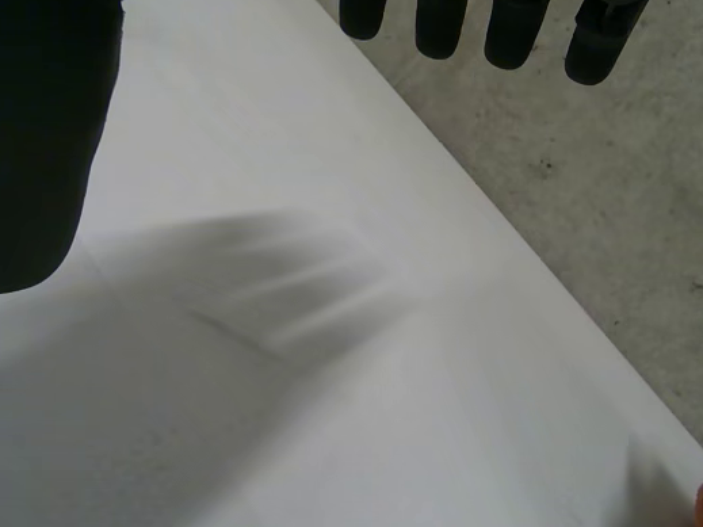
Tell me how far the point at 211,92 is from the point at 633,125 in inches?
18.32

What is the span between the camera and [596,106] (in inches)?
23.03

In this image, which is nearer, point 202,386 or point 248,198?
point 202,386

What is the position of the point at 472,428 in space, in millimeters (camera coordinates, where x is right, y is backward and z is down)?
(62, -278, 85)

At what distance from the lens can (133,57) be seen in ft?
0.936

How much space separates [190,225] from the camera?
22.8cm

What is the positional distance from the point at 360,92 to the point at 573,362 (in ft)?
1.090

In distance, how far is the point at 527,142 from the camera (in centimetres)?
62.6

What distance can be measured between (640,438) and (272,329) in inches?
15.06

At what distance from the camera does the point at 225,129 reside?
0.302 metres

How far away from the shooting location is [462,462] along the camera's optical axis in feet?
0.832

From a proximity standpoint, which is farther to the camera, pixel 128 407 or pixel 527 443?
pixel 527 443

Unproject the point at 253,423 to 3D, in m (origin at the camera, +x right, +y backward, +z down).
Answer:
(-0.034, -0.185, 0.055)

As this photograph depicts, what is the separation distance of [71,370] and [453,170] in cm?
53.0

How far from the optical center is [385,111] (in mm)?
577

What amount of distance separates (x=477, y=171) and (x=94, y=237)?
54.0cm

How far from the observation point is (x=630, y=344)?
2.004 feet

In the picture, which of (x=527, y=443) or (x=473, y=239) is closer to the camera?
(x=527, y=443)

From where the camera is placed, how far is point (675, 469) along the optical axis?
0.471 metres

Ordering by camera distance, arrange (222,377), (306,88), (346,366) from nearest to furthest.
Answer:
(222,377)
(346,366)
(306,88)

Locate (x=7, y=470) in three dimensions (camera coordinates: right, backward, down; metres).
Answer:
(-0.083, -0.127, 0.050)

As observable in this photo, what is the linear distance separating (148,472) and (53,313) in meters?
0.056

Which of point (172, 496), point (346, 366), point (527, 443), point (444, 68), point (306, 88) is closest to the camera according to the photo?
point (172, 496)
